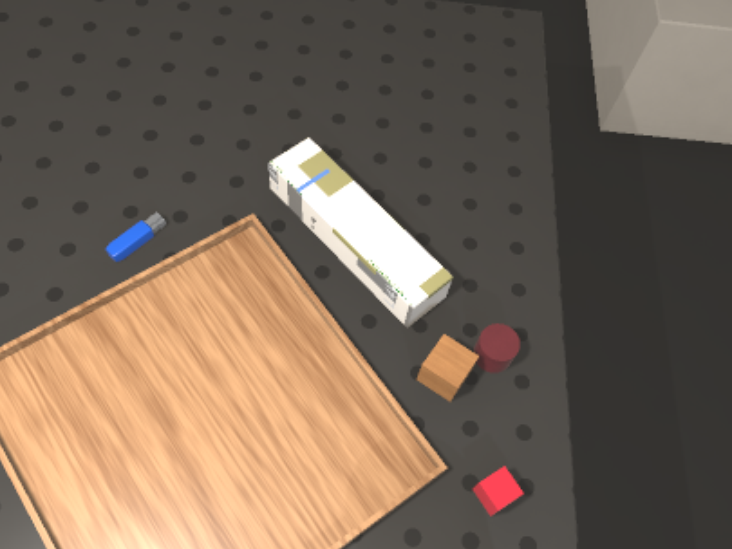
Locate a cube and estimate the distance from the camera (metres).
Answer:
[447,367], 0.544 metres

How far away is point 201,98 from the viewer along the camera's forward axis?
0.706 meters

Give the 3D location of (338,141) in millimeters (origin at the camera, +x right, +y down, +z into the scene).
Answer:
(-26, -130, 691)

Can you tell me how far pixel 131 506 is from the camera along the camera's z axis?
507 millimetres

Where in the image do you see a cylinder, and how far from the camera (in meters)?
[496,347], 0.563 meters

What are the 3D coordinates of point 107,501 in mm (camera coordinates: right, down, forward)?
(-191, 168, 508)

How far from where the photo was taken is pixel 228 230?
61.6cm

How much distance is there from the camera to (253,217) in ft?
2.048

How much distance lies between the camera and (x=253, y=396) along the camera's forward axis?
1.818ft

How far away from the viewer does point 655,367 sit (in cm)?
143.7

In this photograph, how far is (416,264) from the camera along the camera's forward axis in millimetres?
582

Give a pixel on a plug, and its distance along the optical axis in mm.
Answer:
(134, 237), 608 mm

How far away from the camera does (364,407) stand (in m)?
0.555
